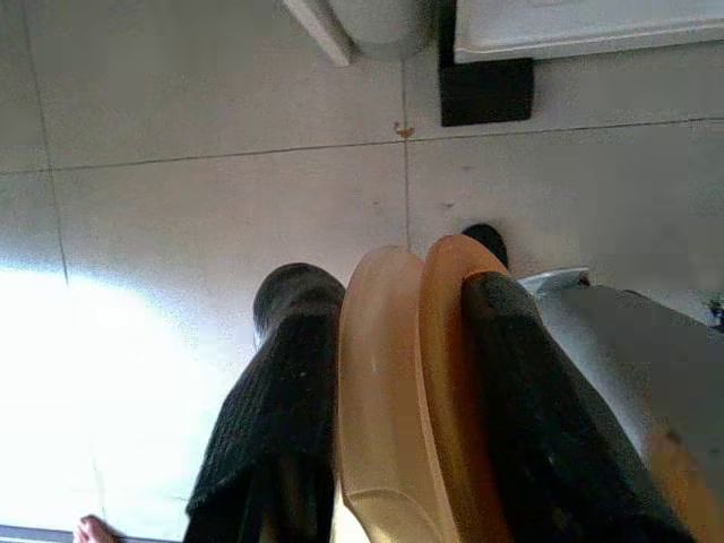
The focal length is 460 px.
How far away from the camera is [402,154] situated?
2.060 feet

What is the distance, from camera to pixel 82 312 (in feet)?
2.678

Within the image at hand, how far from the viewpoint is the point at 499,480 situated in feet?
0.202

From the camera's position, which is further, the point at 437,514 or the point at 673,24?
the point at 673,24

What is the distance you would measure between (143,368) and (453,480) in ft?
2.776

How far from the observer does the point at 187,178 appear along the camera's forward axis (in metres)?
0.704

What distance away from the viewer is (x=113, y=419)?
2.753ft

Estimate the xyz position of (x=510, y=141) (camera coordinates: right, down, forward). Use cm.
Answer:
(19.4, -17.0, 61.1)

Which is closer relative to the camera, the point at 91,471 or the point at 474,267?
the point at 474,267

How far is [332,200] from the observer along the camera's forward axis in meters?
0.663

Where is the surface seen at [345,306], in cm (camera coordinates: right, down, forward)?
(-0.4, 0.7, 8.5)

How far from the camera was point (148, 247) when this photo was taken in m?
0.741

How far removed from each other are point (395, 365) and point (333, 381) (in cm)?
1.3

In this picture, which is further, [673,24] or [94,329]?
[94,329]

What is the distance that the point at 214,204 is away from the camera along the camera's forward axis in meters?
0.700

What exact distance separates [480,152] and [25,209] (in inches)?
30.46

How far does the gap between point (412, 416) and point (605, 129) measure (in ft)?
2.027

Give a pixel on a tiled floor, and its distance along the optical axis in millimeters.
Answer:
[203, 170], 696 millimeters
